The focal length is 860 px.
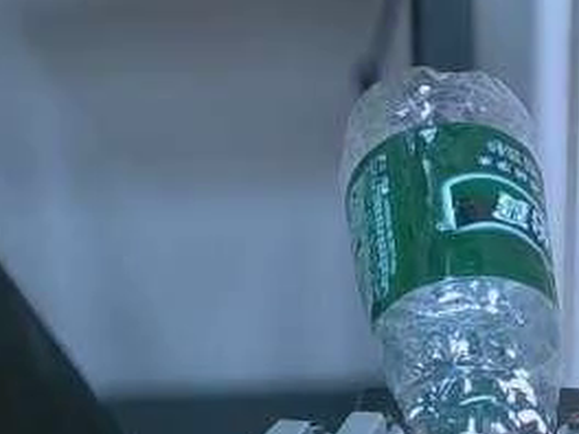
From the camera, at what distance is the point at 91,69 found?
0.934 metres

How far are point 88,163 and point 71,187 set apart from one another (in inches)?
1.31

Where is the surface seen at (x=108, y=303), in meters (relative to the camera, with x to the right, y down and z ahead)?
(-0.195, 0.095, 0.988)

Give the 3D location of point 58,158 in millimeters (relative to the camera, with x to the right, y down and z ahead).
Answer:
(-241, -62, 959)

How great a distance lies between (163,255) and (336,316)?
20.1 centimetres

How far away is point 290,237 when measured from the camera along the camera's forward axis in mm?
949

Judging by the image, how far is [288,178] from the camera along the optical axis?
0.935 meters

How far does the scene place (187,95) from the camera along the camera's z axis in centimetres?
92.8

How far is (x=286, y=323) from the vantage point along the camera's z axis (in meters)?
0.970

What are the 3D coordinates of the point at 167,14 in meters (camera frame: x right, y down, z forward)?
(-0.122, -0.209, 0.912)

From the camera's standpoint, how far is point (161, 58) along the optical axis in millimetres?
922

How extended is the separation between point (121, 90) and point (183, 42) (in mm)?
83

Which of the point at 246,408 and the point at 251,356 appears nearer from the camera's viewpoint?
the point at 246,408

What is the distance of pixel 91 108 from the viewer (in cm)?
94.3

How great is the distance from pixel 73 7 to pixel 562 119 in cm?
51.1

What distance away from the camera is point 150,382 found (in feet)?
3.270

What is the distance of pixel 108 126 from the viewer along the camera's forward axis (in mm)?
945

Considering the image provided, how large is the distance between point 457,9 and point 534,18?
0.142 m

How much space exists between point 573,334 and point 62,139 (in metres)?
0.566
